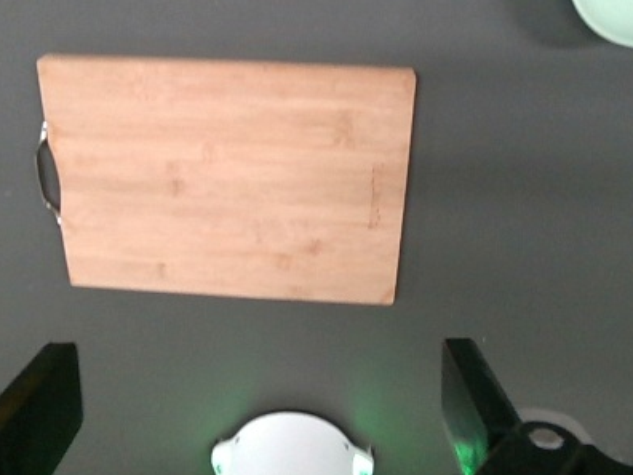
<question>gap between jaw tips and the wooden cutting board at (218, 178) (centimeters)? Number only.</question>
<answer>41.6</answer>
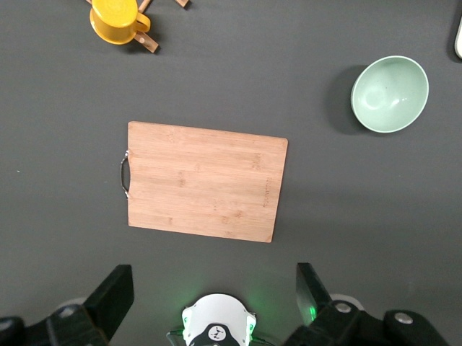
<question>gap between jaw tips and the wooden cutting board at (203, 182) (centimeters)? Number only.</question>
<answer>44.4</answer>
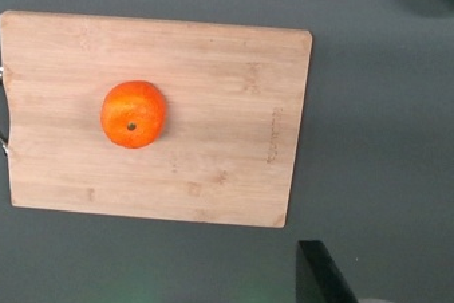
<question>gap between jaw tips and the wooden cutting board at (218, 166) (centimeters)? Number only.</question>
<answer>43.6</answer>
